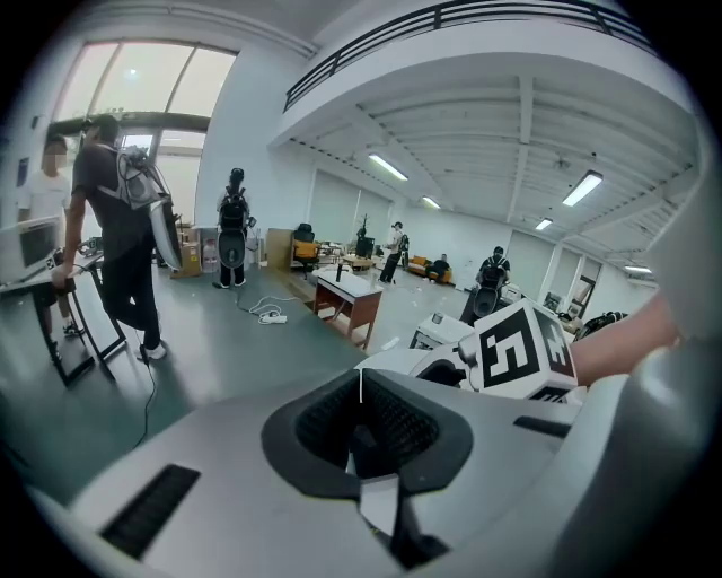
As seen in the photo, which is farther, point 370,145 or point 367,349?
point 370,145

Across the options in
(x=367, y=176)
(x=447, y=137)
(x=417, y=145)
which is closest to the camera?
(x=447, y=137)

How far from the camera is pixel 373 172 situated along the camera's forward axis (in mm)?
4418

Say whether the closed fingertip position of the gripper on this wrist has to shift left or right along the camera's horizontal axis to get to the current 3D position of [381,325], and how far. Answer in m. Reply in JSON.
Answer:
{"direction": "right", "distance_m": 0.307}

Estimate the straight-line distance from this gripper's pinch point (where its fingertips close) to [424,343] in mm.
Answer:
1163

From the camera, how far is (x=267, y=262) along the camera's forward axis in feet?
12.08

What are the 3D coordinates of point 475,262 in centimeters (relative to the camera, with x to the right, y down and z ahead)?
(376.8, -84.1, 501.4)

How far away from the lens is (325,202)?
4394 millimetres

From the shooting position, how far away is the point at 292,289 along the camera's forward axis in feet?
8.66

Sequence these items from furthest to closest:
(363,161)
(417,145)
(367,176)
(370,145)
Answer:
(367,176) > (363,161) > (370,145) > (417,145)

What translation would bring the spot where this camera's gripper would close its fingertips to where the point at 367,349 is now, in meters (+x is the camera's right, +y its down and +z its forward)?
(0.063, 0.695, 1.898)

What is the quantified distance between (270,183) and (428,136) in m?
3.21

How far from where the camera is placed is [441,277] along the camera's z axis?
5563 millimetres

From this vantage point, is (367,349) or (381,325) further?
(381,325)

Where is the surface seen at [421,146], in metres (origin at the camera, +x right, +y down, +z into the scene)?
(1.073, -2.540, 2.453)

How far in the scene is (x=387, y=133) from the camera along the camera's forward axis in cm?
229.1

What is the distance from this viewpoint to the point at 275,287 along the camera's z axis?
2422 millimetres

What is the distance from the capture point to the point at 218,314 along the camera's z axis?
1.50 metres

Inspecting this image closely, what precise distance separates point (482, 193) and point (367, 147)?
305.4 centimetres

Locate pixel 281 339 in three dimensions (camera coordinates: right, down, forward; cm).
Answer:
(-72.2, 46.6, 143.3)

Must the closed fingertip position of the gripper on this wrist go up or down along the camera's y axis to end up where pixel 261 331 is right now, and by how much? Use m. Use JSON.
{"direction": "down", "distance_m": 0.357}

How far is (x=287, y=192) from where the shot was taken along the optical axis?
3.48 m

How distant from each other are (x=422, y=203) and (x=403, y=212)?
0.76 meters

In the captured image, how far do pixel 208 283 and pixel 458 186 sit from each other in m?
5.66

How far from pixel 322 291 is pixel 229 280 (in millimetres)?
1502

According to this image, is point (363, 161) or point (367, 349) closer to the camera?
point (367, 349)

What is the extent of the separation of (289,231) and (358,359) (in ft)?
11.65
